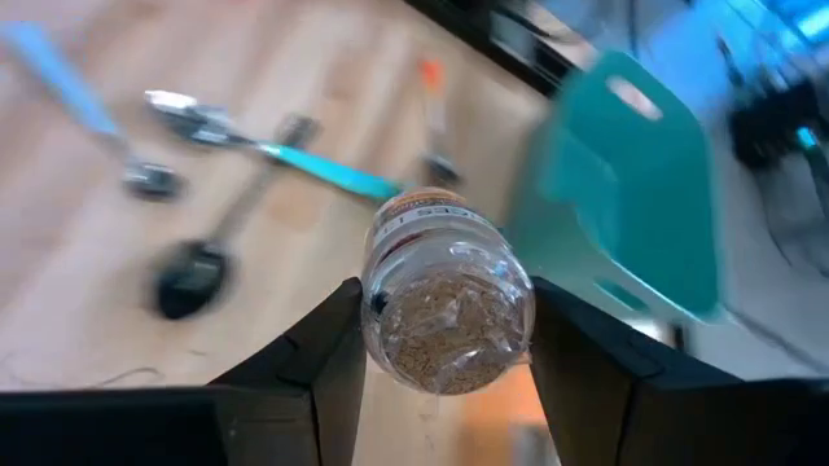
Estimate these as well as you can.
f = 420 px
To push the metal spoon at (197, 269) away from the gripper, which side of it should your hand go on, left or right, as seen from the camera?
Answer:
Right.
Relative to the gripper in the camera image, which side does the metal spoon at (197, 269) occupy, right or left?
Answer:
Left.
